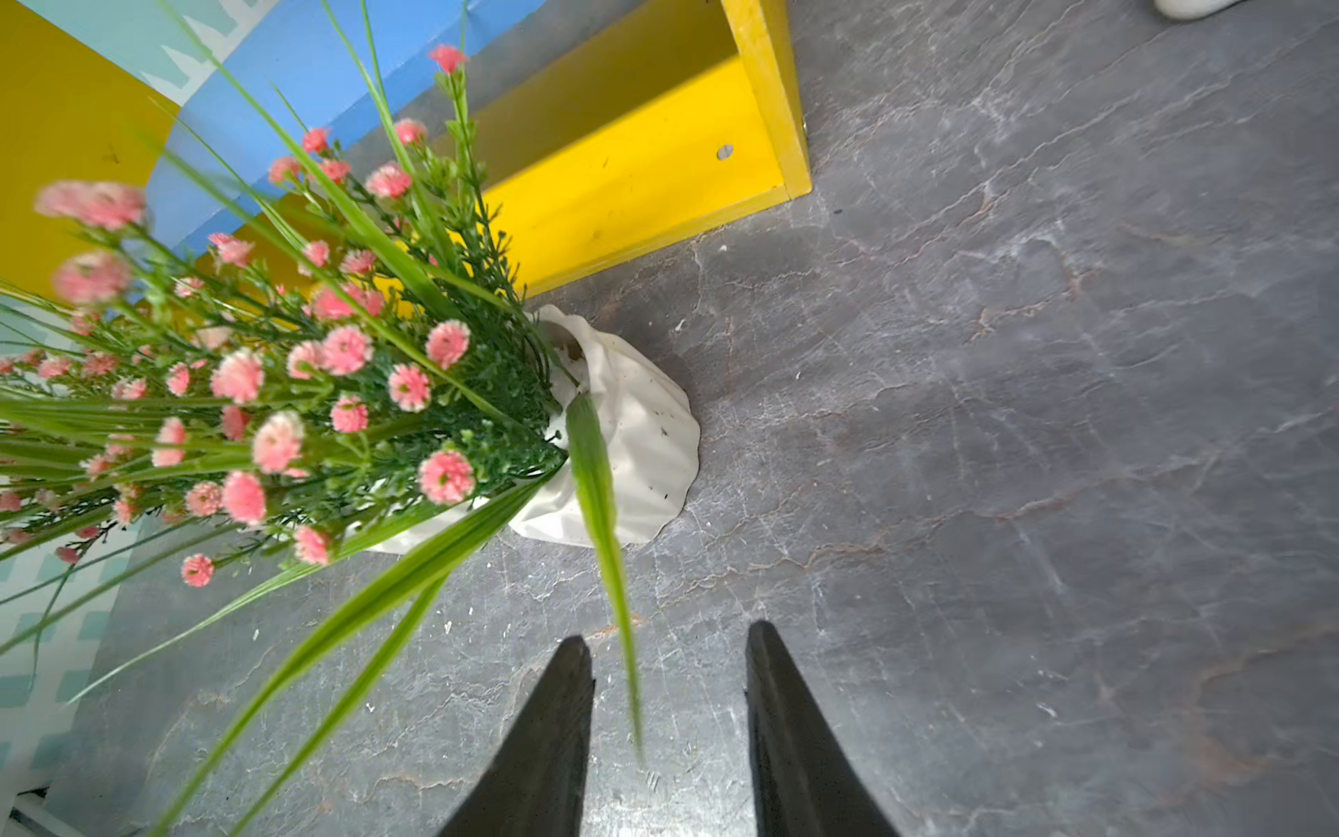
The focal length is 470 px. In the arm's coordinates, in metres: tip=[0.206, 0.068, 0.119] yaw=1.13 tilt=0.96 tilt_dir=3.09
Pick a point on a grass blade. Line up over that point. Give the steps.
Grass blade: pixel (588, 455)
Spot straight below the gripper: (796, 645)
Error right in the picture ≈ -0.039 m
Error up in the picture ≈ 0.054 m
Picture right, in the arm's axes = (cos(yaw), sin(yaw)) = (cos(1.13), sin(1.13)) = (0.427, 0.904)
Picture up, in the arm's axes = (-sin(yaw), cos(yaw)) = (-0.904, 0.427)
Move = error right * picture right + error up * picture up = -0.039 * (0.427, 0.904) + 0.054 * (-0.904, 0.427) = (-0.065, -0.012) m
Target = tip + move = (0.206, 0.068) + (-0.065, -0.012) = (0.141, 0.056) m
Distance to move = sqrt((-0.065)^2 + (-0.012)^2) = 0.066 m
Lined up already (within 0.02 m)? 0.066 >= 0.02, so no
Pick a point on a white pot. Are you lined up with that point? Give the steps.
White pot: pixel (648, 425)
Spot straight below the gripper: (796, 645)
Error right in the picture ≈ -0.038 m
Error up in the picture ≈ 0.075 m
Picture right, in the arm's axes = (cos(yaw), sin(yaw)) = (cos(1.13), sin(1.13)) = (0.427, 0.904)
Picture up, in the arm's axes = (-sin(yaw), cos(yaw)) = (-0.904, 0.427)
Move = error right * picture right + error up * picture up = -0.038 * (0.427, 0.904) + 0.075 * (-0.904, 0.427) = (-0.084, -0.002) m
Target = tip + move = (0.206, 0.068) + (-0.084, -0.002) = (0.122, 0.066) m
Distance to move = sqrt((-0.084)^2 + (-0.002)^2) = 0.084 m
Lined up (within 0.02 m)? 0.084 >= 0.02, so no
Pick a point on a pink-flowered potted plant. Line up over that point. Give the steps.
Pink-flowered potted plant: pixel (379, 399)
Spot straight below the gripper: (796, 645)
Error right in the picture ≈ -0.057 m
Error up in the picture ≈ 0.053 m
Picture right, in the arm's axes = (cos(yaw), sin(yaw)) = (cos(1.13), sin(1.13)) = (0.427, 0.904)
Picture up, in the arm's axes = (-sin(yaw), cos(yaw)) = (-0.904, 0.427)
Move = error right * picture right + error up * picture up = -0.057 * (0.427, 0.904) + 0.053 * (-0.904, 0.427) = (-0.072, -0.029) m
Target = tip + move = (0.206, 0.068) + (-0.072, -0.029) = (0.134, 0.039) m
Distance to move = sqrt((-0.072)^2 + (-0.029)^2) = 0.078 m
Lined up already (within 0.02 m)? 0.078 >= 0.02, so no
